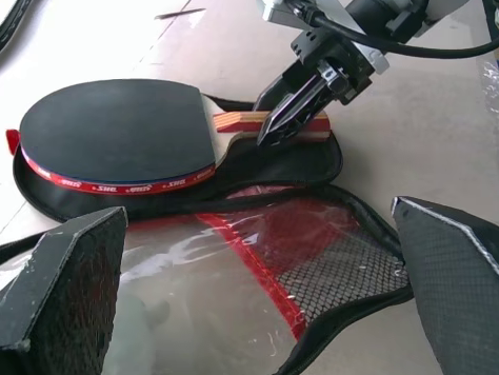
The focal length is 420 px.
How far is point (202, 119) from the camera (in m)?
0.330
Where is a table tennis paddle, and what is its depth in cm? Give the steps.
Pixel: (116, 136)
Endpoints: (19, 136), (254, 136)
Span in pixels = 254 - 19 = 235 px
Actual span ≈ 17.7 cm
Depth = focal length * actual span / span in pixels = 420 * 17.7 / 235 = 31.6 cm
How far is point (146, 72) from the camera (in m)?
0.427
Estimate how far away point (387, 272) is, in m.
0.261
